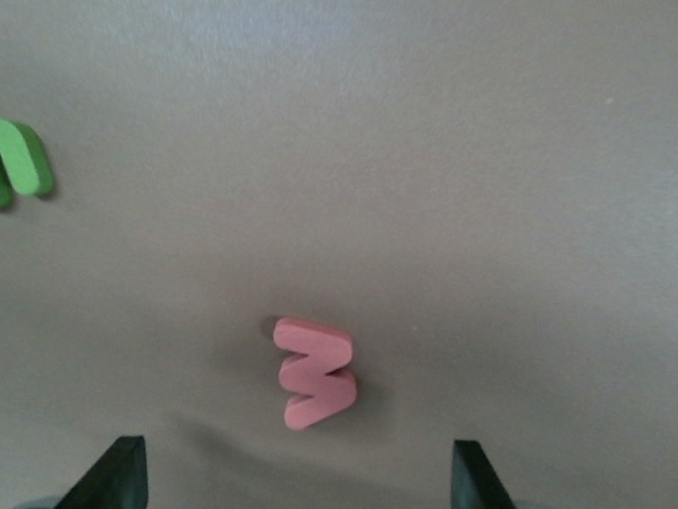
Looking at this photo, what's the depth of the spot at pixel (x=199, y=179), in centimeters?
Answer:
Estimated at 16.2 cm.
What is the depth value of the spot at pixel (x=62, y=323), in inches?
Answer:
About 6.7 in.
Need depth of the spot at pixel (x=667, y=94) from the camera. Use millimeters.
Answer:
Somewhere near 158 mm.
